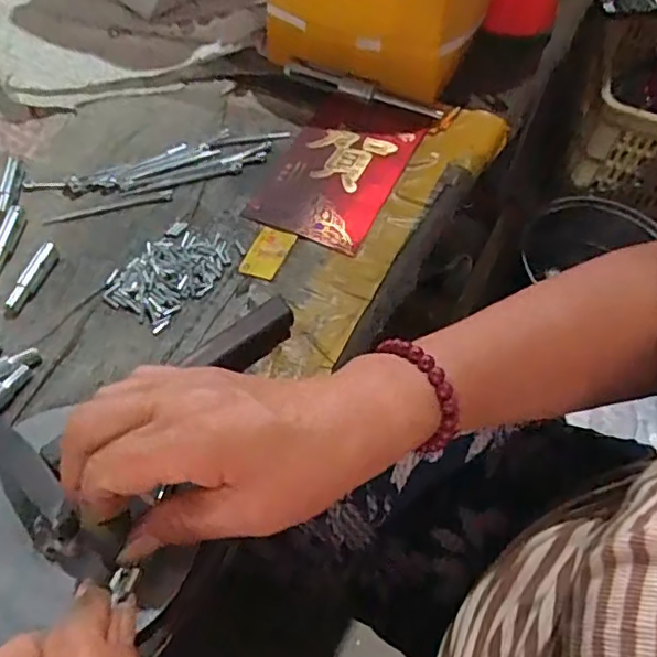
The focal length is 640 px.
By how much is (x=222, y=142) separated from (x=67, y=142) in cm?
11.9

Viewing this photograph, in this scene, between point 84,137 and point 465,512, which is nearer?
point 465,512

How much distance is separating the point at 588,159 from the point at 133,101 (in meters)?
0.990

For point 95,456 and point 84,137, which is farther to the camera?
point 84,137

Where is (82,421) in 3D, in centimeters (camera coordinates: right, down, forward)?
(-10.7, 4.0, 28.0)

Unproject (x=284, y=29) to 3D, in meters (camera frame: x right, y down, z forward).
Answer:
(-0.036, -0.247, 0.532)

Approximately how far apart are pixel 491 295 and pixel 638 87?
0.545 m

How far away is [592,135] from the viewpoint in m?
1.208

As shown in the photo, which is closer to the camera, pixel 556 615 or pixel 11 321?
pixel 556 615

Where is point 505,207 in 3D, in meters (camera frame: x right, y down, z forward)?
(0.294, -0.201, 1.070)

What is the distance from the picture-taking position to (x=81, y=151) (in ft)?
1.620

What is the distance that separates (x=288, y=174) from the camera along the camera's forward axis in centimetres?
48.0

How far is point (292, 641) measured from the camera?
2.715 ft

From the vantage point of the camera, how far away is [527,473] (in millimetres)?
458

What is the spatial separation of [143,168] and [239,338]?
17.6 centimetres

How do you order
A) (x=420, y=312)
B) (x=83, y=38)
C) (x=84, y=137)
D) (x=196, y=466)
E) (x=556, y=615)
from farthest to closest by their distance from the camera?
(x=420, y=312), (x=83, y=38), (x=84, y=137), (x=556, y=615), (x=196, y=466)

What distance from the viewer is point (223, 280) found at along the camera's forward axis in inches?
16.48

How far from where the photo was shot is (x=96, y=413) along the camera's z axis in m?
0.281

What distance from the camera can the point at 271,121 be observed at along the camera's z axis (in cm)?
51.9

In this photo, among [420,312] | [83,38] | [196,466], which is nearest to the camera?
[196,466]

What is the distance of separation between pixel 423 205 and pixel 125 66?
0.293 m

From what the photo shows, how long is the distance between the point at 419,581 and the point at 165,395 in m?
0.255

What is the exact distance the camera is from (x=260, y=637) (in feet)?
2.692
